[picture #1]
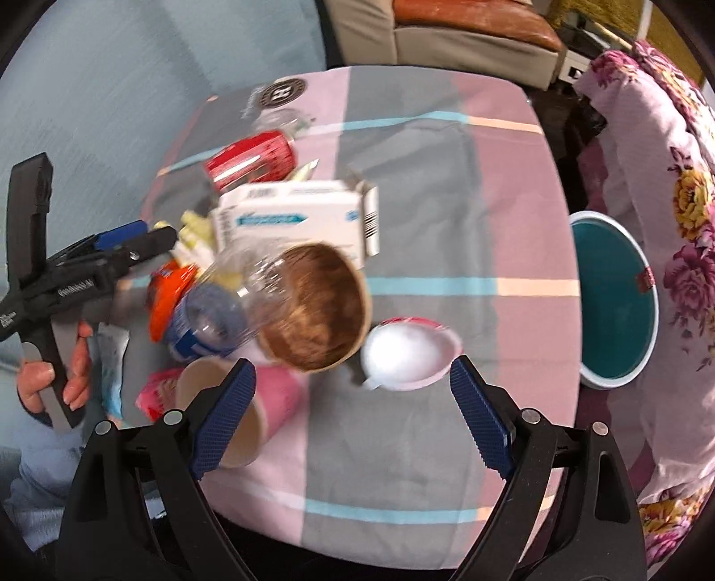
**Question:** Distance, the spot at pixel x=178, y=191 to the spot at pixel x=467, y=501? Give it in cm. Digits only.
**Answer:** 50.9

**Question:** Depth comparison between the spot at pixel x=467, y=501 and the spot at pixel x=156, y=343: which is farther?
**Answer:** spot at pixel x=156, y=343

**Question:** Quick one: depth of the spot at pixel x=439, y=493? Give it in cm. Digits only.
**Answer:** 17.8

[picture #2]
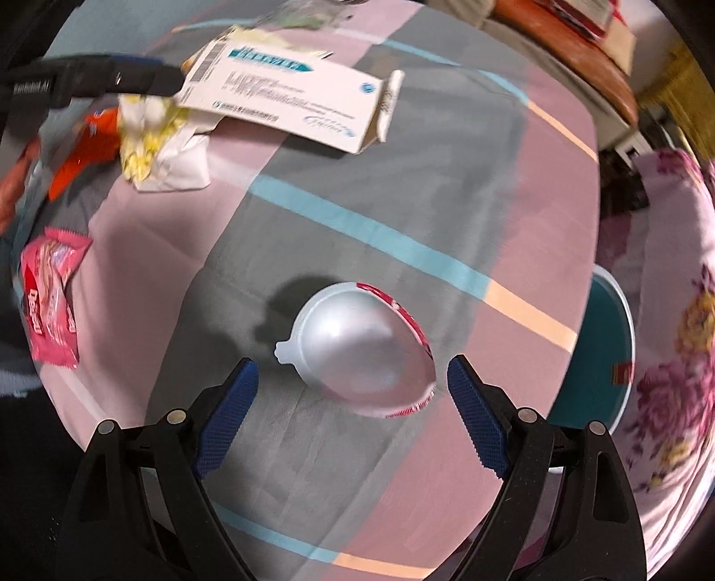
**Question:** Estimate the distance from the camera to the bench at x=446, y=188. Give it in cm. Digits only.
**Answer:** 16.2

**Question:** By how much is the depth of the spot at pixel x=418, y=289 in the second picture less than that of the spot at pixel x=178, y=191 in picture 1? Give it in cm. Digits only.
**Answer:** 17.5

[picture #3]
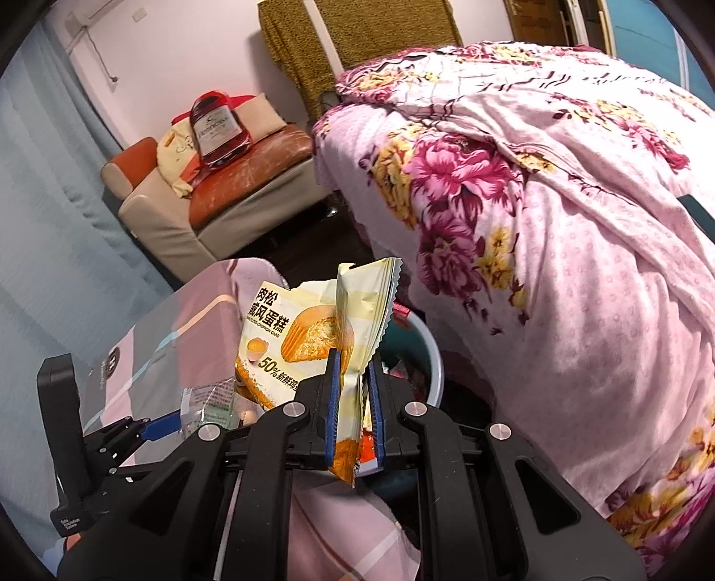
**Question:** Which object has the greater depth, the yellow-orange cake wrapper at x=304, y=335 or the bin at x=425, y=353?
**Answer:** bin

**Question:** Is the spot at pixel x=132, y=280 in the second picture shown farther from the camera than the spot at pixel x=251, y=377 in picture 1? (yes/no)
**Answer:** yes

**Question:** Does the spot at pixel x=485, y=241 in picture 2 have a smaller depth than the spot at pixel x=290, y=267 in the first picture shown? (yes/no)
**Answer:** yes

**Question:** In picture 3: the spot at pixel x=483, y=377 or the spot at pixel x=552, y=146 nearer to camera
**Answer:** spot at pixel x=552, y=146

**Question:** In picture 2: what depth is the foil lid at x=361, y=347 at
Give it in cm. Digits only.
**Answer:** 13.2

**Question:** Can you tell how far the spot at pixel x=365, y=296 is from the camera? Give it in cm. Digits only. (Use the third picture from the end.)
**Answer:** 19.3

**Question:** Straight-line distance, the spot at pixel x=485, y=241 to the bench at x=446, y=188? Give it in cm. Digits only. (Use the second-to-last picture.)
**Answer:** 4.2

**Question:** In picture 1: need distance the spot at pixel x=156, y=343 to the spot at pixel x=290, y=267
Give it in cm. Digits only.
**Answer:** 20.8

